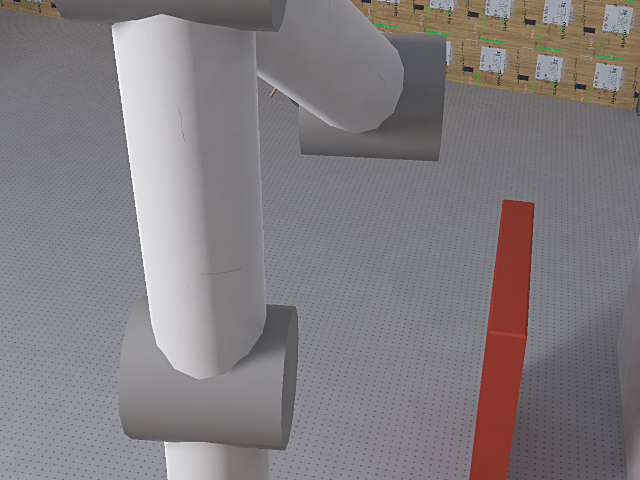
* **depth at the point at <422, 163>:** 3.08 meters
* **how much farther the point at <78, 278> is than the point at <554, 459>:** 0.55 meters
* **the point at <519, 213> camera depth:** 1.77 meters
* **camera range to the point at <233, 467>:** 0.54 meters
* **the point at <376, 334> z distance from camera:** 2.27 meters
